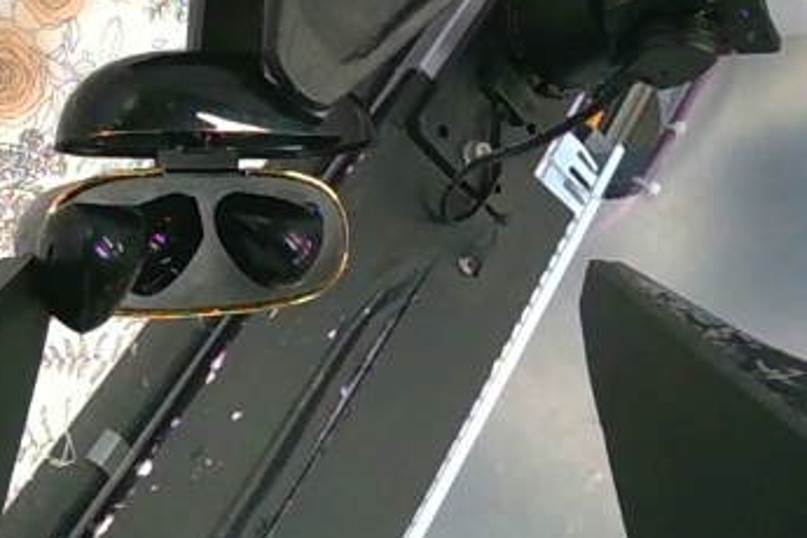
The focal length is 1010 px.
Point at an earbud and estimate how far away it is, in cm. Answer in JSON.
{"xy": [267, 228], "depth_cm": 15.3}
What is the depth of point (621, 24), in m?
0.43
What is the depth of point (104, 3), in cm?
41.2
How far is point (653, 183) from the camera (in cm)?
55.6
